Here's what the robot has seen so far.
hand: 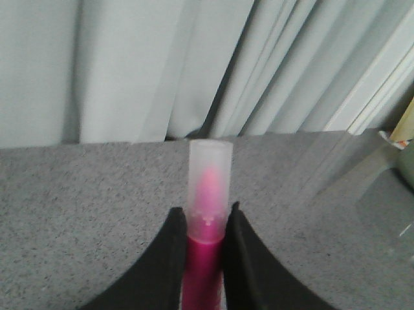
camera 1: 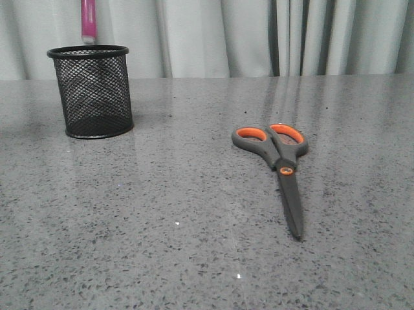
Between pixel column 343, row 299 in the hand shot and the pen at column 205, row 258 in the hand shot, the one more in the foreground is the pen at column 205, row 258 in the hand shot.
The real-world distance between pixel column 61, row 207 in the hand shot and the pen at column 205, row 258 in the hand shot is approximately 0.256 m.
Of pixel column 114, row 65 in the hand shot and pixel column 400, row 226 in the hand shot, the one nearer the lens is pixel column 114, row 65 in the hand shot.
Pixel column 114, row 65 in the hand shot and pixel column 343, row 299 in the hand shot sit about 0.374 m from each other.
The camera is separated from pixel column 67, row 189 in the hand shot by 0.334 m.
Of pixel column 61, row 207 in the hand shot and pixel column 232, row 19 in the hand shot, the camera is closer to pixel column 61, row 207 in the hand shot.
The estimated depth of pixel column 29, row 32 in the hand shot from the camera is 0.278 m.
